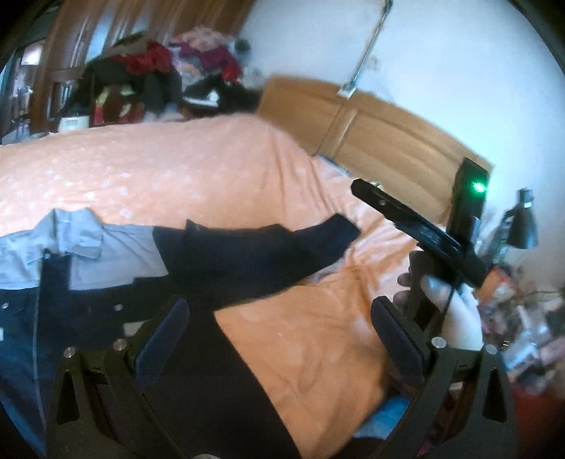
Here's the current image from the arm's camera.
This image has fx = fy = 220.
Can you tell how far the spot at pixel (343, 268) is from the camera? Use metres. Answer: 0.487m
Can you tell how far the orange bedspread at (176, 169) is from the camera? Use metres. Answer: 0.600m
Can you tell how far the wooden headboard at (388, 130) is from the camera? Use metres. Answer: 0.820m
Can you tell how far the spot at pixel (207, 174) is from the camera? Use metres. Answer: 0.624m
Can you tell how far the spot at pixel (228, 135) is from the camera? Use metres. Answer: 0.878m
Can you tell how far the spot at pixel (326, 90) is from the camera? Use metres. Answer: 1.005m
